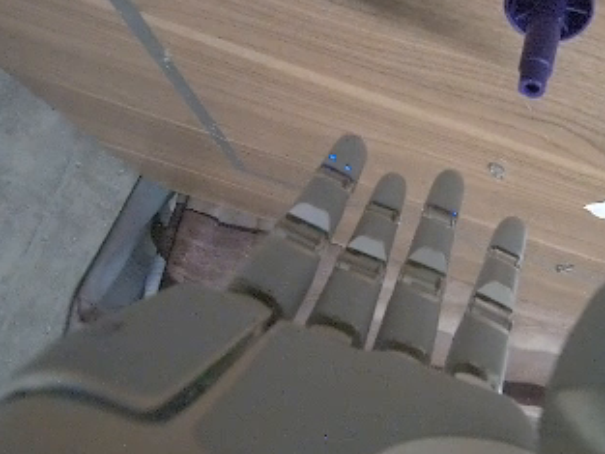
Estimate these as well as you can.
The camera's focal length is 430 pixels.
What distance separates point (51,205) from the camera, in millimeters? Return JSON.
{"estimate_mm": 676}
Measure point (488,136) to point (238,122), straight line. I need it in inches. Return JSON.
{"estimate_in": 9}
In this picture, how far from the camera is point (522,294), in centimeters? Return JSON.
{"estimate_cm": 68}
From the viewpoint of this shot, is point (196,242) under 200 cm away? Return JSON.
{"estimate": true}
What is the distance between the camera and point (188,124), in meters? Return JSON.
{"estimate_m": 0.49}
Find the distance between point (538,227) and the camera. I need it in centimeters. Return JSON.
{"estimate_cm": 39}
